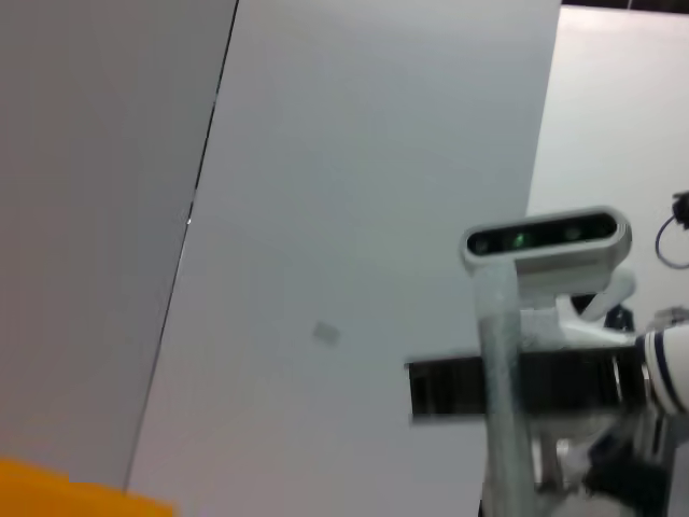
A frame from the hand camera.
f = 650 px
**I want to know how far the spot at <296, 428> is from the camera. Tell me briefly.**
In this image, the depth of the spot at <296, 428> is roughly 29.7 in.

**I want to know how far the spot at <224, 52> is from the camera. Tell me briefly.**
In this image, the depth of the spot at <224, 52> is roughly 32.9 in.

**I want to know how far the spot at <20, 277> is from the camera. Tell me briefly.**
In this image, the depth of the spot at <20, 277> is roughly 21.6 in.

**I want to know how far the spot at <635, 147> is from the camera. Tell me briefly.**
In this image, the depth of the spot at <635, 147> is roughly 97.1 in.

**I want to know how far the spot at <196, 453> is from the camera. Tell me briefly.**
In this image, the depth of the spot at <196, 453> is roughly 30.3 in.

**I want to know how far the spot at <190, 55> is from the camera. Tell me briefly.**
In this image, the depth of the spot at <190, 55> is roughly 29.8 in.

